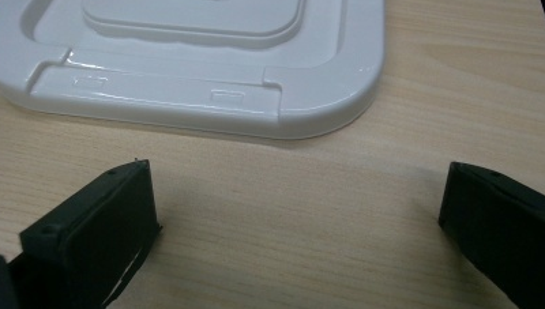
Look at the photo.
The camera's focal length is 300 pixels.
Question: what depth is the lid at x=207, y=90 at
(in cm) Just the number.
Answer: 10.8

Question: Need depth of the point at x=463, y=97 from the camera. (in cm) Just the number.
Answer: 12.1

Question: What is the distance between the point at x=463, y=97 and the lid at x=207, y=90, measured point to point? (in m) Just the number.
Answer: 0.103

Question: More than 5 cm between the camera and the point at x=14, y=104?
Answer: Yes.

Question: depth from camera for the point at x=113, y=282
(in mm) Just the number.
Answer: 66

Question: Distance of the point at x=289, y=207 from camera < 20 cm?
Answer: Yes.

